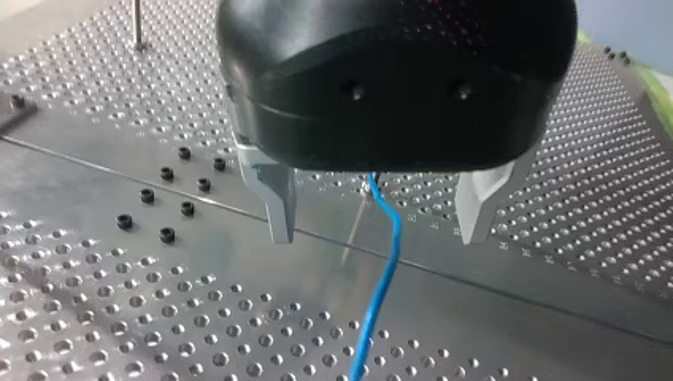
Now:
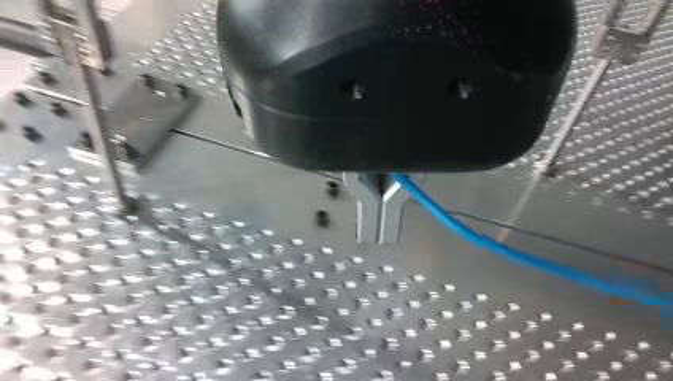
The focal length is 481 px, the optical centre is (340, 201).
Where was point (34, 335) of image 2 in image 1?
out of view
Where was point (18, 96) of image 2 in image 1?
out of view
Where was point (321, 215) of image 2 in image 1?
[127, 221]
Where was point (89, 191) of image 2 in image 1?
out of view
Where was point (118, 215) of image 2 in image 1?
out of view
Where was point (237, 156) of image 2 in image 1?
[57, 164]
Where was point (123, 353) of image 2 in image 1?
out of view
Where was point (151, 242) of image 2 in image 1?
out of view
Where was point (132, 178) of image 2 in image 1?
out of view
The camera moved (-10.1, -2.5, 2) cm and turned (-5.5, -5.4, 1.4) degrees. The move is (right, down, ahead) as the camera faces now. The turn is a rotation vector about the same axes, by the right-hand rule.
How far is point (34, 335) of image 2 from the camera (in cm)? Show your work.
Same point in image 1: out of view, so can't triangulate
Depth by eye ≈ 24.5 cm
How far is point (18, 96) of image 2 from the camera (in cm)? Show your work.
Same point in image 1: out of view, so can't triangulate
Depth by eye ≈ 36.3 cm
